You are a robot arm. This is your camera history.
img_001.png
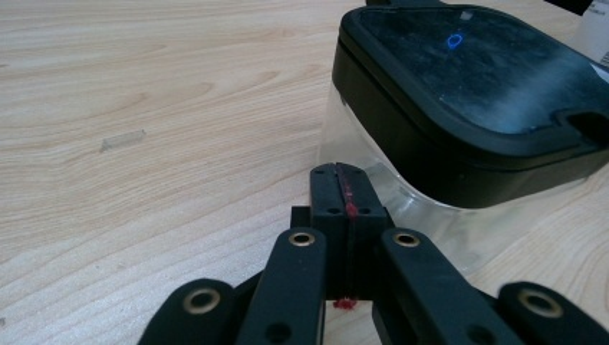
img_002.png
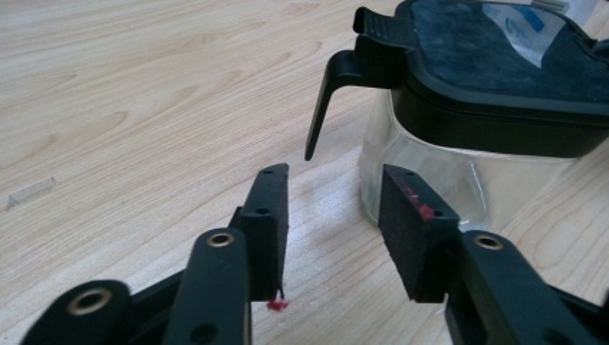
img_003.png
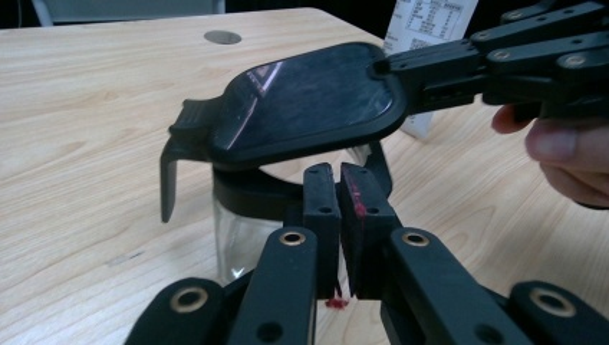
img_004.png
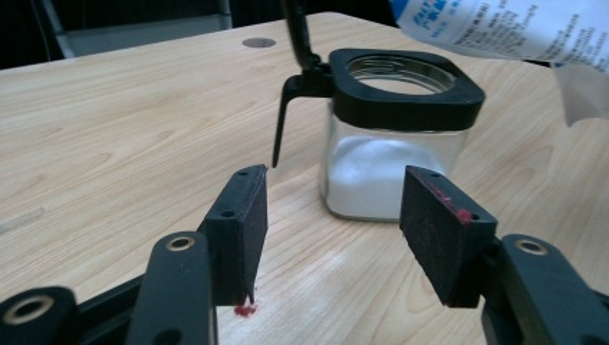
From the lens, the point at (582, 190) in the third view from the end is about seven inches away.
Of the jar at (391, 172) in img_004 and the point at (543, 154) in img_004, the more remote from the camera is the point at (543, 154) in img_004.
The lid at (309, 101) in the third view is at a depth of five inches.
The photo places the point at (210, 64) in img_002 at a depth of ten inches.
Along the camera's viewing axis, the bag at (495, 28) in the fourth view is six inches out.
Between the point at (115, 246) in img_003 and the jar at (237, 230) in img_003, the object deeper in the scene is the point at (115, 246) in img_003.
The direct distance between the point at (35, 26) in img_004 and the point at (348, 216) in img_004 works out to sixty-five inches.
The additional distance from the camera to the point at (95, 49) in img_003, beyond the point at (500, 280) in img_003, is five inches.
